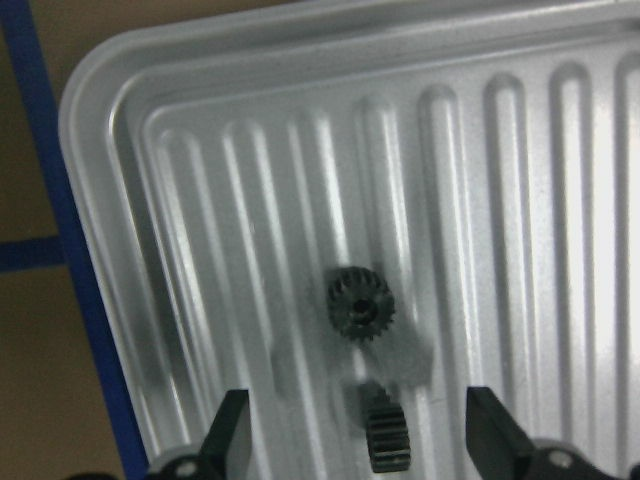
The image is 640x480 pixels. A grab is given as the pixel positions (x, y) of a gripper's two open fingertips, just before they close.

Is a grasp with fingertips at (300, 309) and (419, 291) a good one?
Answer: Yes

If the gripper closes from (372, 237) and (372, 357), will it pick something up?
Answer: Yes

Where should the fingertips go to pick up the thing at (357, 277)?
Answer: [[295, 316], [423, 283]]

